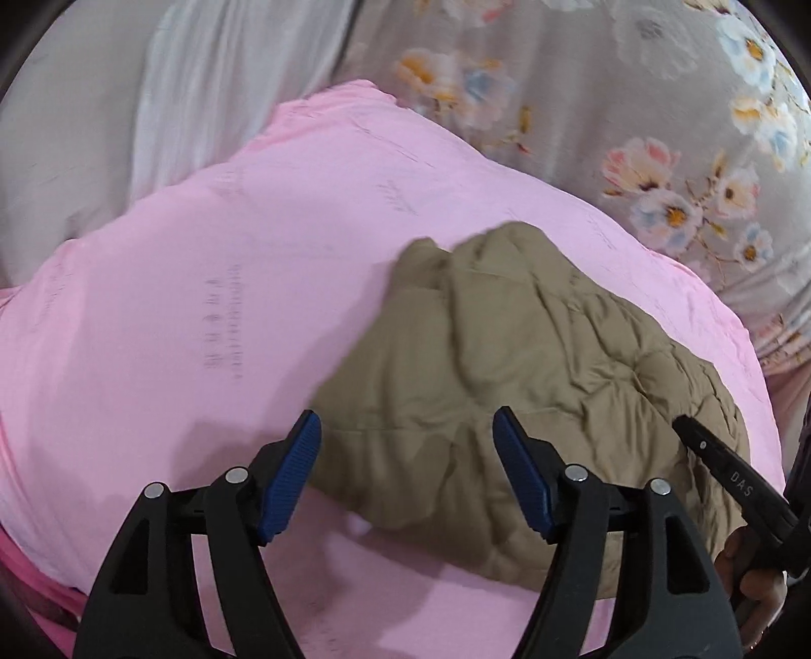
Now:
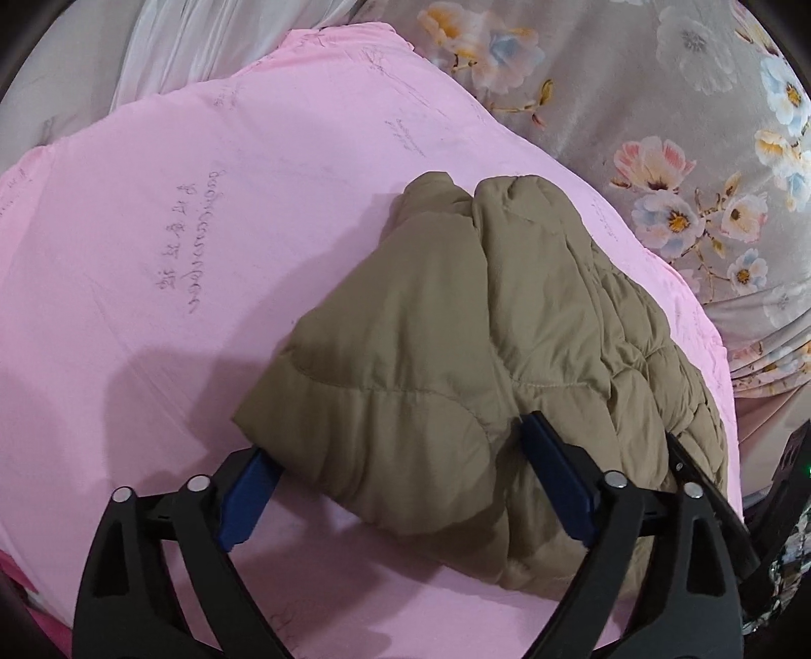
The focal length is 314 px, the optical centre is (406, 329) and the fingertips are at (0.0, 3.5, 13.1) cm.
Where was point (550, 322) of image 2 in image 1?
[514, 364]
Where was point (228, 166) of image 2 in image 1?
[244, 255]
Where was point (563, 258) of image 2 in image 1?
[526, 305]
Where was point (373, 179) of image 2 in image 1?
[370, 249]
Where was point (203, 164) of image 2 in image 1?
[221, 256]
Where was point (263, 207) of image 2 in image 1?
[280, 292]
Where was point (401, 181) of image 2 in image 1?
[395, 246]
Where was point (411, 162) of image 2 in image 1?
[404, 223]
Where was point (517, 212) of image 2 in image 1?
[483, 271]
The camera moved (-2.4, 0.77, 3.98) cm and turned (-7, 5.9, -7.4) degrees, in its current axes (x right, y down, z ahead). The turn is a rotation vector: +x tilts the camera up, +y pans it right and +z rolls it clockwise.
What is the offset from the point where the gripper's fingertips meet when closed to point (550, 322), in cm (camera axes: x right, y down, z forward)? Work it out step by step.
In image 1: (514, 364)
Lens distortion: too large to triangulate
Depth by eye ≈ 11.9 cm
Right of the camera ≈ 5.9 cm
Down from the camera ≈ -0.3 cm
From the fingertips = (right, down, depth) - fingertips = (5.9, -0.3, 11.9) - (0.0, 3.5, 13.1) = (5.9, -3.8, -1.2) cm
Between the fingers? no
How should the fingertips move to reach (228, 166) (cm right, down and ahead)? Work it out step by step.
In image 1: (244, 255)
Lens distortion: too large to triangulate
Depth by eye ≈ 17.5 cm
Right of the camera ≈ -12.7 cm
Down from the camera ≈ -11.7 cm
From the fingertips = (right, down, depth) - fingertips = (-12.7, -11.7, 17.5) - (0.0, 3.5, 13.1) = (-12.7, -15.2, 4.4) cm
Between the fingers? no
